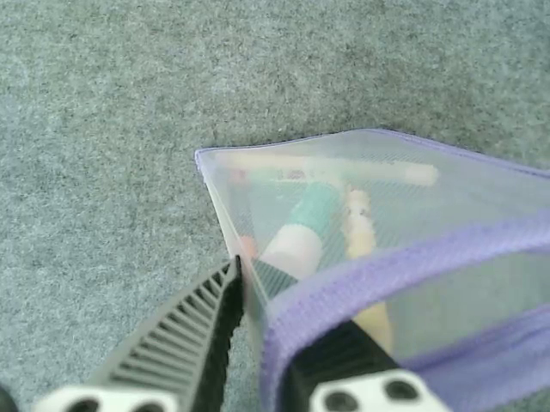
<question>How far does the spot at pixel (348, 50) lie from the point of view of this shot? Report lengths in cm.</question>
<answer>27.5 cm</answer>
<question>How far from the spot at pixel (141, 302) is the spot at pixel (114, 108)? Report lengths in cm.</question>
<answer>13.0 cm</answer>
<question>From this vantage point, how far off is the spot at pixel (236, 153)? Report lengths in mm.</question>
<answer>259 mm</answer>
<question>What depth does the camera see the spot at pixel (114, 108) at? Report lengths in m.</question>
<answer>0.258 m</answer>
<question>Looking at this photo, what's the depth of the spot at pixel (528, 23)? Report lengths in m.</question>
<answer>0.279 m</answer>
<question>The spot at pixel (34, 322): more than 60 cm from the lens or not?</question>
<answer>Nope</answer>
